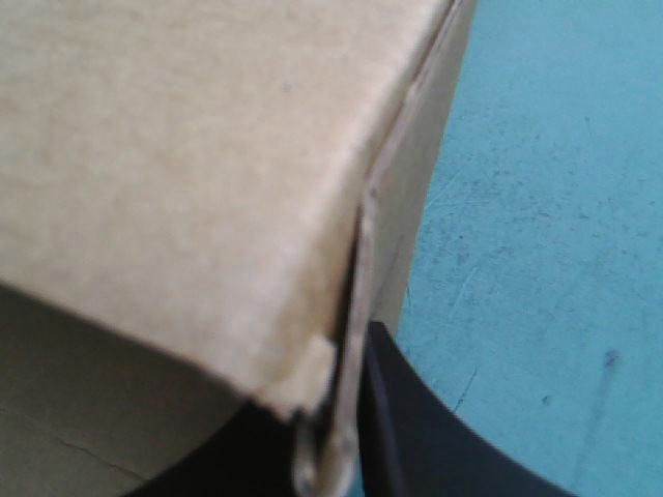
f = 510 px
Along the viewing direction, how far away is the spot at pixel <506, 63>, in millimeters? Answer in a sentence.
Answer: From the viewpoint of this photo, the spot at pixel <506, 63> is 336 mm away.
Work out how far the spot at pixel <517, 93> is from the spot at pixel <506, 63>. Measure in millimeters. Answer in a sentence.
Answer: The direct distance between the spot at pixel <517, 93> and the spot at pixel <506, 63> works out to 27 mm.
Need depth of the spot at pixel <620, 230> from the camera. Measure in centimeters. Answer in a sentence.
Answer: In camera coordinates, the spot at pixel <620, 230> has a depth of 27.3 cm.
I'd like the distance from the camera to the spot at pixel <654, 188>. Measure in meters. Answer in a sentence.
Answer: The range from the camera to the spot at pixel <654, 188> is 0.286 m.
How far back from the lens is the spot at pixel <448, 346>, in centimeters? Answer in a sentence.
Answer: The spot at pixel <448, 346> is at a depth of 24.3 cm.
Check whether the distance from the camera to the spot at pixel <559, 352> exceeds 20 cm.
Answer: yes
